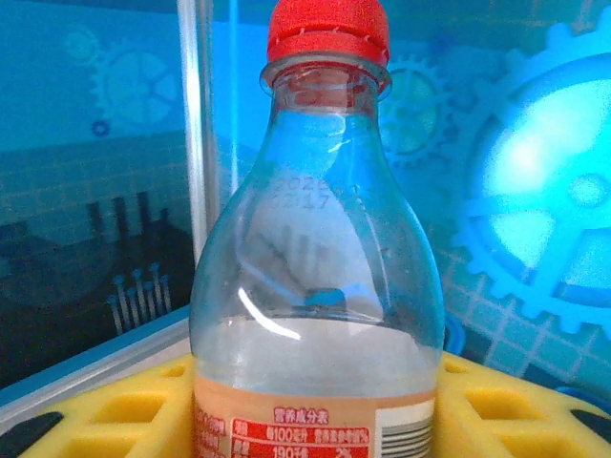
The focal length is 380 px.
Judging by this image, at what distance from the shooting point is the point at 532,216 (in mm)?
369

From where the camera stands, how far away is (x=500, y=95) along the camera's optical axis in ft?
1.18

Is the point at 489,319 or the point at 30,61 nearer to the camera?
the point at 489,319

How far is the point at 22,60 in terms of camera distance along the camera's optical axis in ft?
1.65

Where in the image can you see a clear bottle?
[320,287]

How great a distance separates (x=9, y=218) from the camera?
56.3cm

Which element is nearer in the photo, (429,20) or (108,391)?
(108,391)

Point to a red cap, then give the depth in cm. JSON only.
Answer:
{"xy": [326, 29], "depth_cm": 8.4}

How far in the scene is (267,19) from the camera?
54.1 cm

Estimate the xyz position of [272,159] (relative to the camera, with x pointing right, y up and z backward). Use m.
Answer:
(-0.008, 0.016, -0.084)

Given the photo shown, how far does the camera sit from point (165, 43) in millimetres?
621

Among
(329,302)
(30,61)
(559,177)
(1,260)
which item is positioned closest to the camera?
(329,302)

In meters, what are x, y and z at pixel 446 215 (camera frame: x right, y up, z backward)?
(0.162, 0.021, -0.434)

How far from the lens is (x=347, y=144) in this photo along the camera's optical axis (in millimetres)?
83

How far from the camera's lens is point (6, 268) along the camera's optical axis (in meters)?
0.59

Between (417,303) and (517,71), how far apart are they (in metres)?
0.36

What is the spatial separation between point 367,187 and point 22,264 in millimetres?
709

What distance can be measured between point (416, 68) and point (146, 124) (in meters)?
0.47

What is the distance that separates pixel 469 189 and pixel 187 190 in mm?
555
